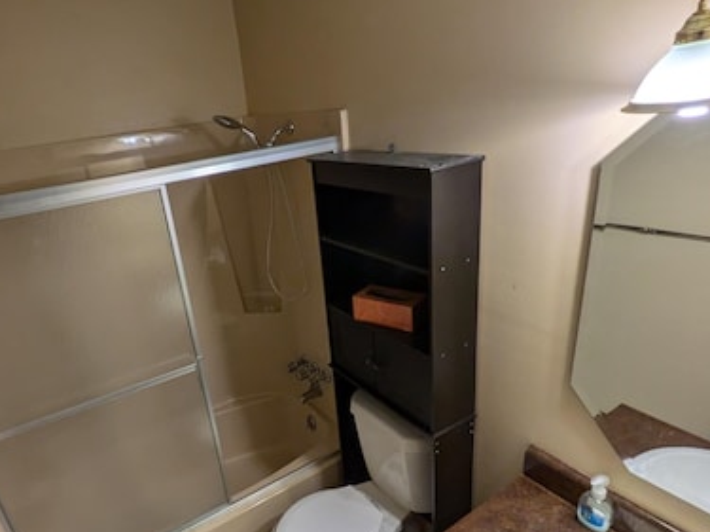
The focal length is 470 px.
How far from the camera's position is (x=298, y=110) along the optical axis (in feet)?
6.25

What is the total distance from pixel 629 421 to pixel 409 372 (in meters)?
0.56

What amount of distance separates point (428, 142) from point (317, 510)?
1338mm

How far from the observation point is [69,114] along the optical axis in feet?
5.86

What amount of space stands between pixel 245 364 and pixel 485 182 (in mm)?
1633

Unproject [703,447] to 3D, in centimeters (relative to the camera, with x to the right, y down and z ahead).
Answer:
(74, 40, 112)

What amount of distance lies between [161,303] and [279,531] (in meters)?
1.02

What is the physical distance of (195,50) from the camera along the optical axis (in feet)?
6.71

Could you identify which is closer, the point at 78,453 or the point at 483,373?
the point at 483,373

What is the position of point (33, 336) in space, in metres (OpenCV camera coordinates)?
(-1.30, 0.28, 1.72)

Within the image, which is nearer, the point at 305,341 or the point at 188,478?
the point at 188,478

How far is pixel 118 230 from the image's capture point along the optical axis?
183 cm

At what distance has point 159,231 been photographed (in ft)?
6.02

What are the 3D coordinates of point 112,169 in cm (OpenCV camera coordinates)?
(-100, -39, 184)

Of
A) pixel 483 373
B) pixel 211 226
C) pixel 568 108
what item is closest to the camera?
pixel 568 108

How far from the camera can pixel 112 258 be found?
186 cm

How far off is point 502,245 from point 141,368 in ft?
5.06

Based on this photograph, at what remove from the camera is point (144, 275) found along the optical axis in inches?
75.6

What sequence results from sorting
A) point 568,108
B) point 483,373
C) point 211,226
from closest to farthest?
point 568,108 → point 483,373 → point 211,226

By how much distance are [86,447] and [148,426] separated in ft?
0.89

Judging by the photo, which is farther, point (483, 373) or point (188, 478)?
point (188, 478)

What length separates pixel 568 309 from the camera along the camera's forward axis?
4.17ft

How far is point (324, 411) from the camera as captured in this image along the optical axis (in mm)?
2358
